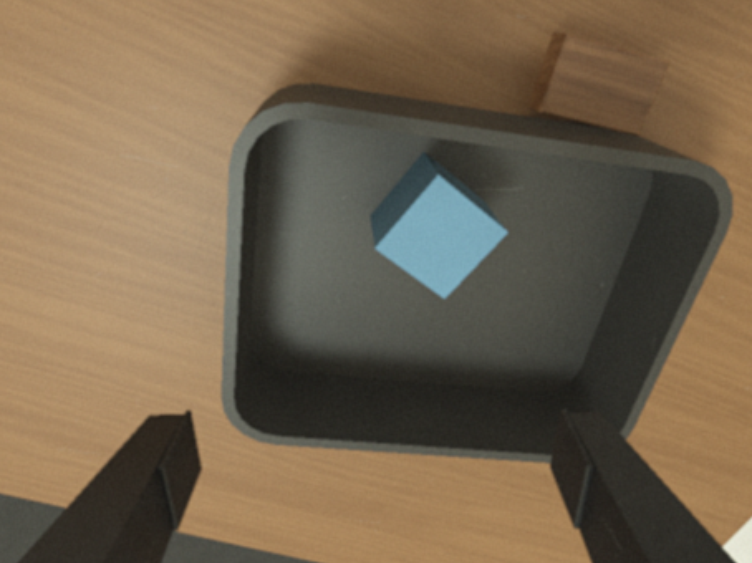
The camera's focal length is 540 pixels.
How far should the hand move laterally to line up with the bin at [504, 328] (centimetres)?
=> 6.6 cm to the right
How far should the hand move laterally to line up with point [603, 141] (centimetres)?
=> 8.5 cm to the right
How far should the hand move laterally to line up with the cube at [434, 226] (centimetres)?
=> 2.3 cm to the right
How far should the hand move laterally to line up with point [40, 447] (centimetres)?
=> 18.4 cm to the left
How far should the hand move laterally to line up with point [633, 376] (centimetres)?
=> 11.7 cm to the right
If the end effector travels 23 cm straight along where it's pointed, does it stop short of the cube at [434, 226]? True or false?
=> false
